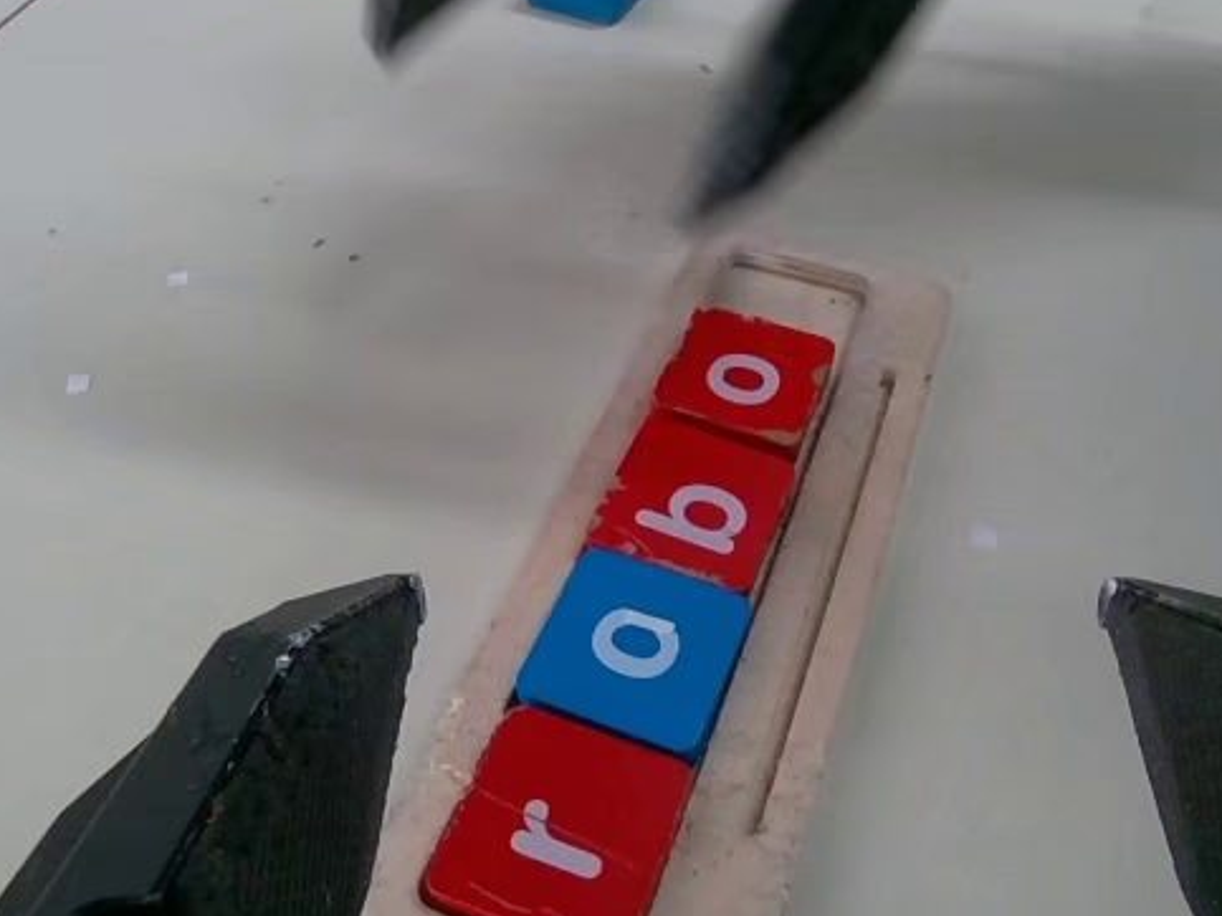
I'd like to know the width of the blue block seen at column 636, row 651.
approx. 0.032 metres
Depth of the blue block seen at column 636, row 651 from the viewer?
approx. 0.167 metres
